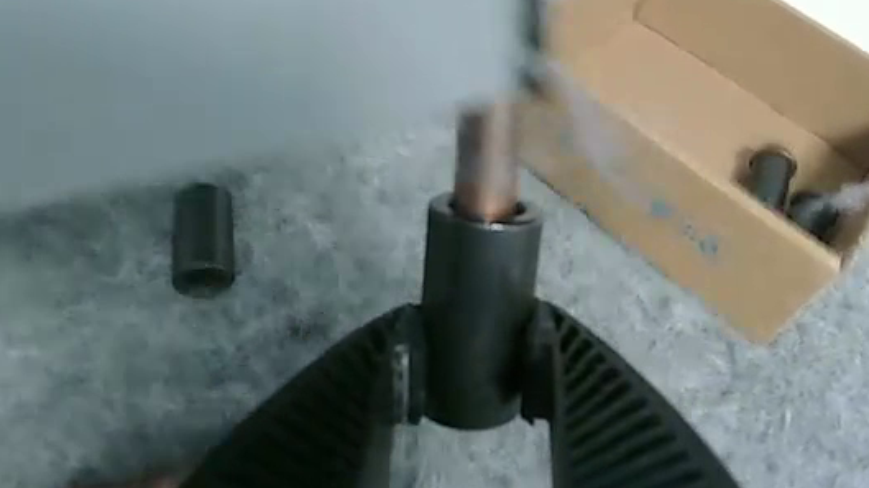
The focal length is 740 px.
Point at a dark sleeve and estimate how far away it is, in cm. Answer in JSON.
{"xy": [478, 290], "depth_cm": 10.7}
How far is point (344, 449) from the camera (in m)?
0.087
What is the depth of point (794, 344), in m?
0.280
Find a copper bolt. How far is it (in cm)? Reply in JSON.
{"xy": [488, 160], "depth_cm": 10.5}
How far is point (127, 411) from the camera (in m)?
0.200
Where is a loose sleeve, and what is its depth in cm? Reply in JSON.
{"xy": [202, 239], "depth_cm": 22.8}
